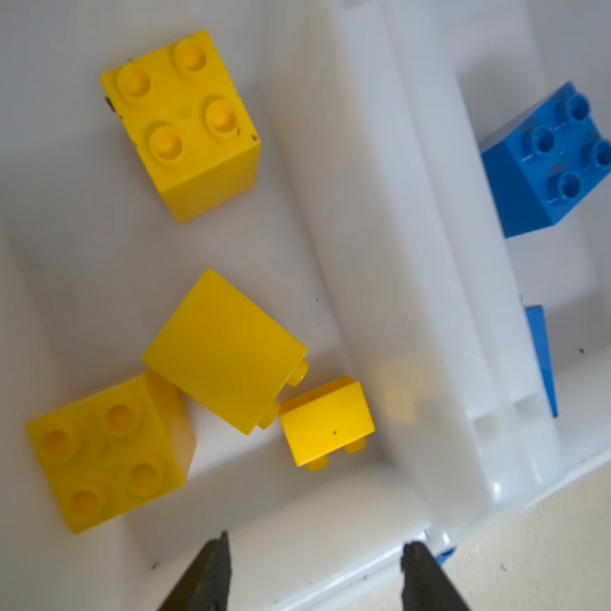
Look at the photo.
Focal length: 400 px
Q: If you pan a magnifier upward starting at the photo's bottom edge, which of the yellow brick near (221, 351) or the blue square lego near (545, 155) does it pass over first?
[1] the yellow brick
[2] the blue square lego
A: [1]
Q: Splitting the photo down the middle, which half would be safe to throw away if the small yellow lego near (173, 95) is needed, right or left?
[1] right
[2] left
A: [1]
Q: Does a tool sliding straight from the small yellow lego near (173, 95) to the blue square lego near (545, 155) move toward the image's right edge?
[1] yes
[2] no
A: [1]
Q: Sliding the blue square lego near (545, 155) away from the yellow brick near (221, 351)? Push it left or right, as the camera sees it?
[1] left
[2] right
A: [2]
